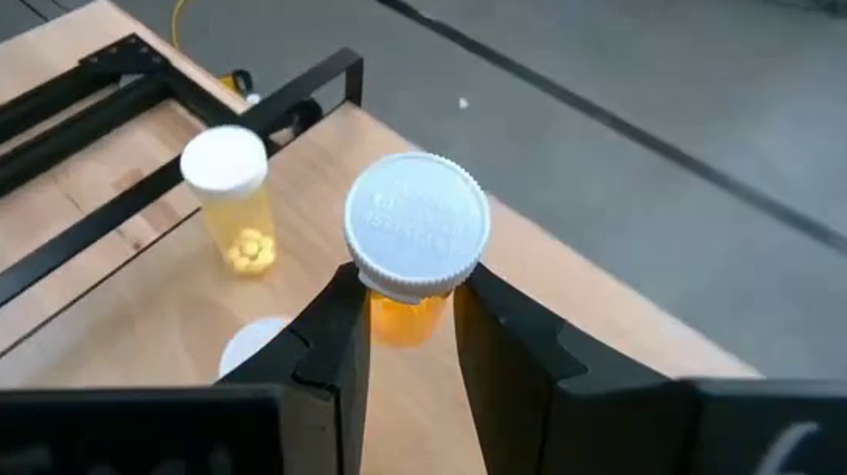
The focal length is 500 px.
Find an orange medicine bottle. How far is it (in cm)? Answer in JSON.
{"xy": [414, 234], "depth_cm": 8.4}
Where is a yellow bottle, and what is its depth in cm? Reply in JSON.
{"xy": [234, 205], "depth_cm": 16.1}
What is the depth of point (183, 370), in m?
0.180
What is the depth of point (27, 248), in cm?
37.1
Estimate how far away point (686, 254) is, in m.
1.380
